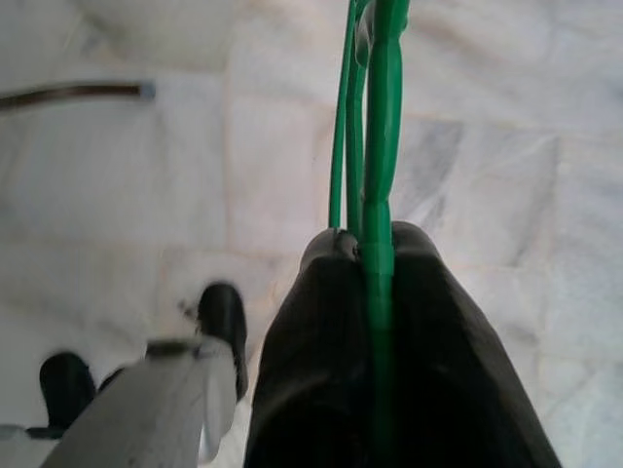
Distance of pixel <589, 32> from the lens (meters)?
0.782
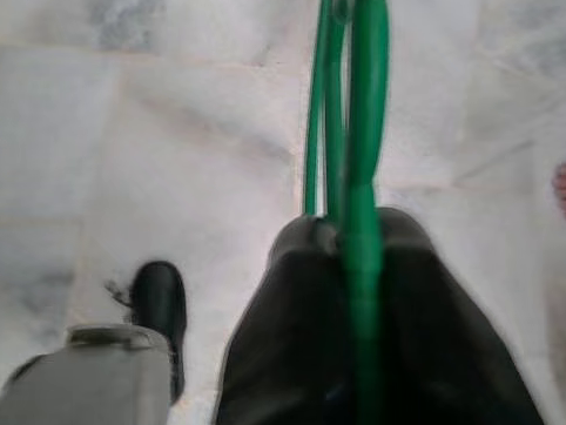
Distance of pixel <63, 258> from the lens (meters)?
0.621
